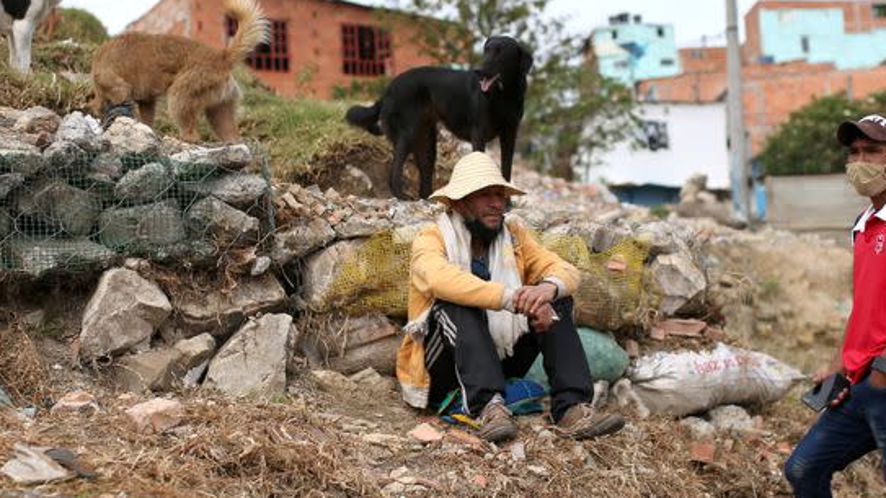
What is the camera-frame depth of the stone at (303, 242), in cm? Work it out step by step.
Edges: (270, 254), (333, 228)
Actual size parallel to the image plane ≈ 37.6 cm
Apparent size = √((333 − 270)² + (254 − 228)²) = 68 px
Focal length ≈ 1000 px
Distance = focal length × actual size ÷ apparent size = 1000 × 37.6 ÷ 68 = 552.9 cm
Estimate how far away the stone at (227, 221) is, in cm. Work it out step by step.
Edges: (188, 208), (257, 240)
Actual size parallel to the image plane ≈ 39.4 cm
Apparent size = √((257 − 188)² + (240 − 208)²) = 76 px
Distance = focal length × actual size ÷ apparent size = 1000 × 39.4 ÷ 76 = 518.4 cm
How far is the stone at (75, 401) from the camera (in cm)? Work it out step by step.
Edges: (51, 407), (100, 409)
Actual size parallel to the image plane ≈ 21.1 cm
Apparent size = √((100 − 51)² + (409 − 407)²) = 49 px
Distance = focal length × actual size ÷ apparent size = 1000 × 21.1 ÷ 49 = 430.6 cm
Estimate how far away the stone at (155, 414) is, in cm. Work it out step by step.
Edges: (132, 423), (183, 405)
Actual size parallel to the image plane ≈ 21.6 cm
Apparent size = √((183 − 132)² + (423 − 405)²) = 54 px
Distance = focal length × actual size ÷ apparent size = 1000 × 21.6 ÷ 54 = 400.0 cm
